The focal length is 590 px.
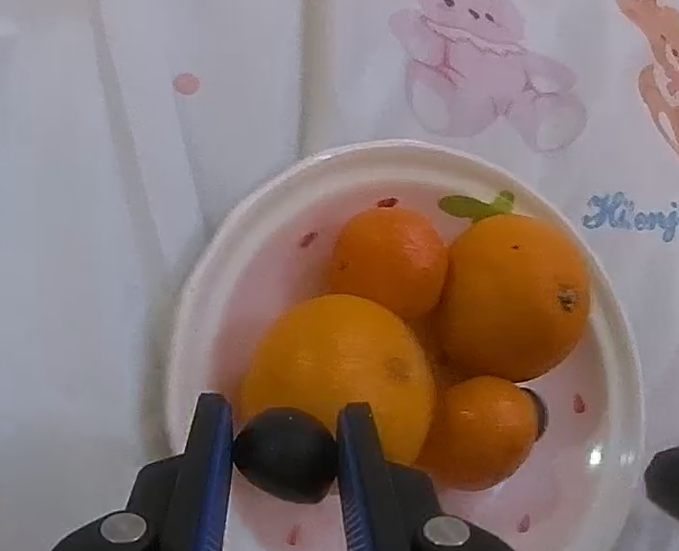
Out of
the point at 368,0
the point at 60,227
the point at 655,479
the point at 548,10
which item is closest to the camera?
the point at 655,479

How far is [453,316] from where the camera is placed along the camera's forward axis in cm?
20.7

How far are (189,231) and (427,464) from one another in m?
0.117

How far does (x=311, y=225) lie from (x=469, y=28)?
0.491ft

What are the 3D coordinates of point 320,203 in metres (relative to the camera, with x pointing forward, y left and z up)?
(0.217, 0.007, 0.027)

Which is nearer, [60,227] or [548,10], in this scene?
[60,227]

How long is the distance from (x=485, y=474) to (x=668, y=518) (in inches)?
5.28

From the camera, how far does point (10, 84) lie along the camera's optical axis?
17.7 centimetres

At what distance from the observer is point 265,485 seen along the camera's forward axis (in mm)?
115

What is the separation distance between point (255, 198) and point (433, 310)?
0.244ft

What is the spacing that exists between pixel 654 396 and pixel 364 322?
0.174 metres

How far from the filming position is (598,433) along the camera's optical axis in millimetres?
233

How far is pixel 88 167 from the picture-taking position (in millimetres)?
187

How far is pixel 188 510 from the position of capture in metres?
0.080

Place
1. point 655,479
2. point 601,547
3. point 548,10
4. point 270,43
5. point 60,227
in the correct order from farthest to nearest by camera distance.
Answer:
1. point 548,10
2. point 270,43
3. point 601,547
4. point 60,227
5. point 655,479

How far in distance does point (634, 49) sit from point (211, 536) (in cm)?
36.7

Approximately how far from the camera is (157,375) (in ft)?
0.596

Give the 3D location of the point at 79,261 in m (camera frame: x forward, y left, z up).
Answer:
(0.179, 0.084, 0.004)

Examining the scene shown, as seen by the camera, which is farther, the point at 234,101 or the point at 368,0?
the point at 368,0

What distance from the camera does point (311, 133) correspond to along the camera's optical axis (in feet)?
0.757

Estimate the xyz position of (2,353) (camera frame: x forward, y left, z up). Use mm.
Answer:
(157, 102, -24)

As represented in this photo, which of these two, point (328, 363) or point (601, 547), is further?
point (601, 547)

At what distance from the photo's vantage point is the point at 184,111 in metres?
0.212
